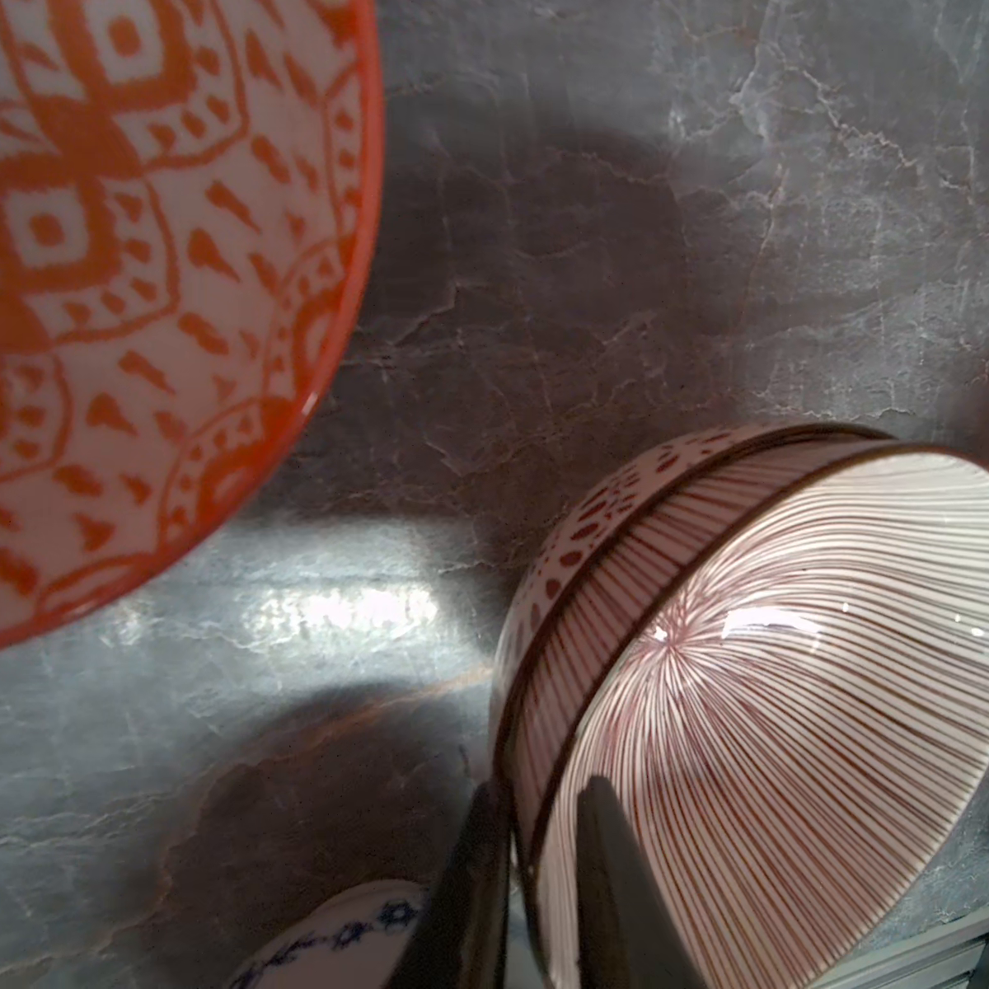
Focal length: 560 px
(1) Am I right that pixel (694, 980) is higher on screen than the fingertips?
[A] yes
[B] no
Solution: B
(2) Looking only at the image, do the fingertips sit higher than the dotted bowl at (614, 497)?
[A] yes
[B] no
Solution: B
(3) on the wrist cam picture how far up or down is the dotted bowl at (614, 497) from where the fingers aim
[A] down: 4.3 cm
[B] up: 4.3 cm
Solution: B
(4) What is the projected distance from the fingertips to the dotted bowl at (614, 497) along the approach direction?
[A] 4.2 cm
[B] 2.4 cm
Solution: B
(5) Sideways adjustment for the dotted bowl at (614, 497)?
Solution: Right: 1.2 cm.
